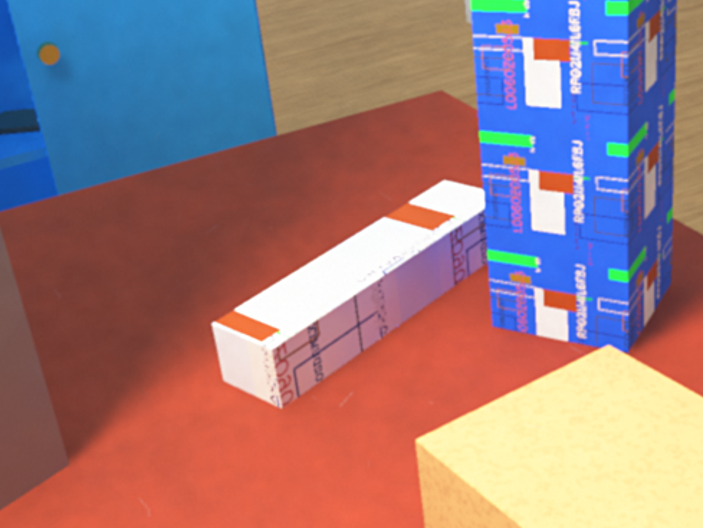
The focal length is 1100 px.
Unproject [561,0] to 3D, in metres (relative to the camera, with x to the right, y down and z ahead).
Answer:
(0.090, -0.113, 0.477)

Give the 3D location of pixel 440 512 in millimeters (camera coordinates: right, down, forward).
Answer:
(34, 95, 426)

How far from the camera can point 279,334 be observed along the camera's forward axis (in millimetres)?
529

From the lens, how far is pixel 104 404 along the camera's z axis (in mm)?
557

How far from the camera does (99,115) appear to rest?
4.535 ft

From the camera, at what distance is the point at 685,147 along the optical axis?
8.046ft

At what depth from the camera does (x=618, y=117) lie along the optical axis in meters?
0.490

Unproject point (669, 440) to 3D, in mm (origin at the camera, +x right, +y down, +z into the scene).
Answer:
(114, 63, 405)

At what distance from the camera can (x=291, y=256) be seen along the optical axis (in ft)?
2.219

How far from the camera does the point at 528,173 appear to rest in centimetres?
52.6

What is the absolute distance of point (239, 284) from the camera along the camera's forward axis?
653 millimetres

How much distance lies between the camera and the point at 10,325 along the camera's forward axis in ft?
1.547
